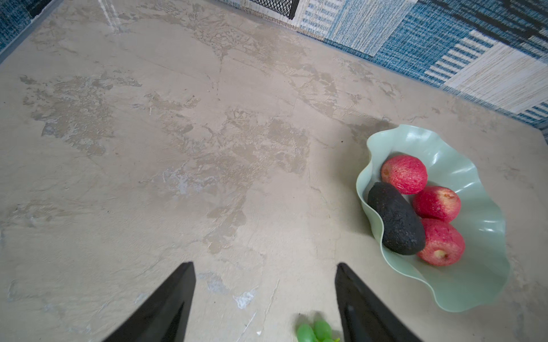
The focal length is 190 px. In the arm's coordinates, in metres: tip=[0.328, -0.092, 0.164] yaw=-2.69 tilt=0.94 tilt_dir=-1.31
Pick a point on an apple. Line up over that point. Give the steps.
Apple: pixel (442, 252)
Spot straight below the gripper: (229, 269)
Error right in the picture ≈ 0.272 m
Error up in the picture ≈ 0.017 m
Picture right, in the arm's axes = (cos(yaw), sin(yaw)) = (cos(-2.69), sin(-2.69)) = (-0.900, -0.436)
Picture up, in the arm's axes = (-sin(yaw), cos(yaw)) = (0.436, -0.900)
Move = error right · picture right + error up · picture up = 0.272 · (-0.900, -0.436) + 0.017 · (0.436, -0.900) = (-0.237, -0.134) m
Target = tip + move = (0.328, -0.092) + (-0.237, -0.134) = (0.091, -0.226) m
Length of the move = √((-0.237)² + (-0.134)²) = 0.272 m
Already lined up (within 0.02 m)? 0.272 ≥ 0.02, so no
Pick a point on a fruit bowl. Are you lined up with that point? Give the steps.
Fruit bowl: pixel (467, 284)
Spot straight below the gripper: (229, 269)
Error right in the picture ≈ 0.293 m
Error up in the picture ≈ -0.017 m
Picture right, in the arm's axes = (cos(yaw), sin(yaw)) = (cos(-2.69), sin(-2.69)) = (-0.900, -0.436)
Picture up, in the arm's axes = (-sin(yaw), cos(yaw)) = (0.436, -0.900)
Move = error right · picture right + error up · picture up = 0.293 · (-0.900, -0.436) + (-0.017) · (0.436, -0.900) = (-0.271, -0.112) m
Target = tip + move = (0.328, -0.092) + (-0.271, -0.112) = (0.057, -0.204) m
Length of the move = √((-0.271)² + (-0.112)²) = 0.293 m
Lined up (within 0.02 m)? 0.293 ≥ 0.02, so no
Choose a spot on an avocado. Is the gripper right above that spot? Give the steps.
Avocado: pixel (404, 238)
Spot straight below the gripper: (229, 269)
Error right in the picture ≈ 0.211 m
Error up in the picture ≈ 0.032 m
Picture right, in the arm's axes = (cos(yaw), sin(yaw)) = (cos(-2.69), sin(-2.69)) = (-0.900, -0.436)
Picture up, in the arm's axes = (-sin(yaw), cos(yaw)) = (0.436, -0.900)
Move = error right · picture right + error up · picture up = 0.211 · (-0.900, -0.436) + 0.032 · (0.436, -0.900) = (-0.176, -0.121) m
Target = tip + move = (0.328, -0.092) + (-0.176, -0.121) = (0.152, -0.213) m
Length of the move = √((-0.176)² + (-0.121)²) = 0.214 m
Lined up (within 0.02 m)? 0.214 ≥ 0.02, so no
